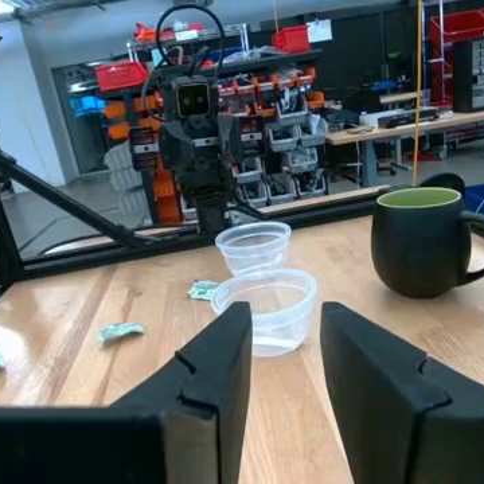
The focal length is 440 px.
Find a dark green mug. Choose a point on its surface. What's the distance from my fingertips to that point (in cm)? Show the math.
Where the fingertips would meet: at (284, 319), depth ≈ 10.9 cm
Dark green mug: at (420, 229), depth ≈ 43.0 cm
Ahead = object depth - fingertip depth = 43.0 - 10.9 = 32.1 cm
Right of the fingertips ≈ 16.6 cm
Down from the fingertips ≈ -3.4 cm
Straight-line distance = √(ahead² + right² + down²) = √(32.1² + 16.6² + (-3.4)²) = 36.3 cm
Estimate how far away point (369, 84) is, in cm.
419.9
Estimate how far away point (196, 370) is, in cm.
6.9
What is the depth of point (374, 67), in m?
4.19
